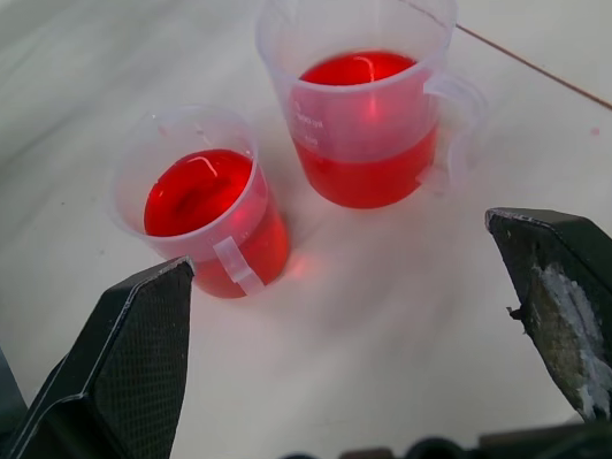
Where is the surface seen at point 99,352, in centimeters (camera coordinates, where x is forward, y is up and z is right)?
(6.4, -1.8, -3.0)

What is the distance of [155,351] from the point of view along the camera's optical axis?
77 mm

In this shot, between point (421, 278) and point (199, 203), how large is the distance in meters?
0.12

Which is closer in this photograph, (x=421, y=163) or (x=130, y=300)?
(x=130, y=300)

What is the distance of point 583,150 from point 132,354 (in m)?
0.27

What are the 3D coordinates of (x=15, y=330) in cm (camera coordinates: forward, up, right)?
(26.4, -6.0, -17.2)

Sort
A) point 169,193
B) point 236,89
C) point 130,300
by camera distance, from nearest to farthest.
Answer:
point 130,300, point 169,193, point 236,89

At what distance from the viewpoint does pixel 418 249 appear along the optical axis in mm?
248

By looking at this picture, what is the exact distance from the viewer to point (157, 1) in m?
0.39

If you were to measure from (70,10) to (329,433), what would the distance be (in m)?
0.41

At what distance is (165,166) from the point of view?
0.799 feet

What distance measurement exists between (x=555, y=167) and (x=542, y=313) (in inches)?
8.09

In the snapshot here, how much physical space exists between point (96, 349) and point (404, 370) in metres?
0.18

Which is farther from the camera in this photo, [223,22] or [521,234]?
[223,22]

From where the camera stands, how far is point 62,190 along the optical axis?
1.020 feet

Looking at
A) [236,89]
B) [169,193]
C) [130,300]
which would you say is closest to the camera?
[130,300]

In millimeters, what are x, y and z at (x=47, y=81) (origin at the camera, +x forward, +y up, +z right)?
(363, 121, -210)

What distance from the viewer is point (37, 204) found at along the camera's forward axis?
1.010 feet

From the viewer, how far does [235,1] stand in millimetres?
376

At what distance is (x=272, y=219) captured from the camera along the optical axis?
0.746ft

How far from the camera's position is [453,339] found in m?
0.23

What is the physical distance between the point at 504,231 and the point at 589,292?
0.100 feet

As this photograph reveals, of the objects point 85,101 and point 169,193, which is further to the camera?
point 85,101
